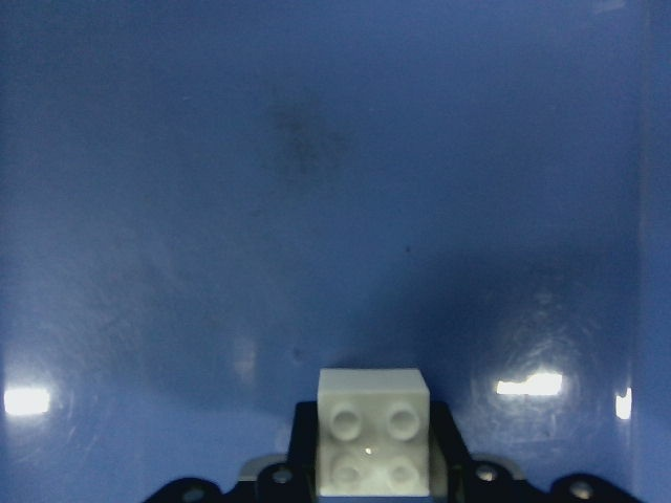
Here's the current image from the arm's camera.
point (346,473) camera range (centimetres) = 14
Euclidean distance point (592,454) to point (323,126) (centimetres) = 14
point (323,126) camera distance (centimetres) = 15
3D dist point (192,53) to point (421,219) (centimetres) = 9
